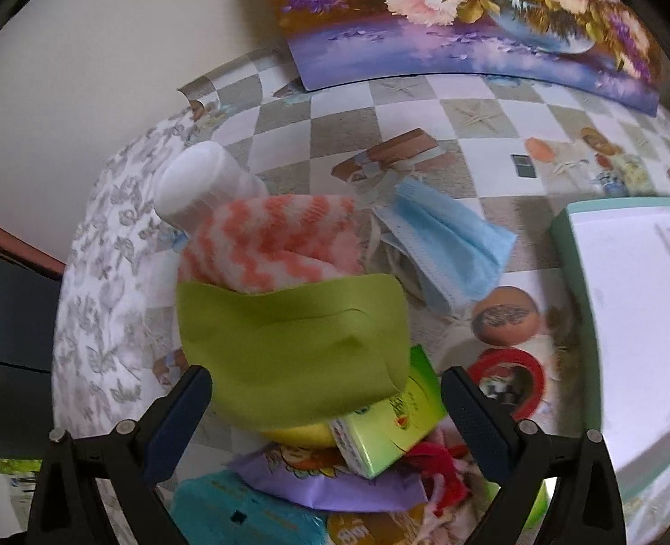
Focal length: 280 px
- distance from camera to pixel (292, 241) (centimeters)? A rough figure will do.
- I'd estimate 13 centimeters.
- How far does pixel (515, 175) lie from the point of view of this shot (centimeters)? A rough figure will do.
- It's 18 centimeters away.
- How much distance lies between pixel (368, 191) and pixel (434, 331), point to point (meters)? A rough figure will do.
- approx 0.12 meters
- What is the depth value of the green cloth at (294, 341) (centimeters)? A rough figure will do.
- I'd say 13 centimeters.
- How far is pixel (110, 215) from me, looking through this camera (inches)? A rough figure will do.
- Approximately 13 inches.
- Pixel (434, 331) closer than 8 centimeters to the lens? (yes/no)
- no
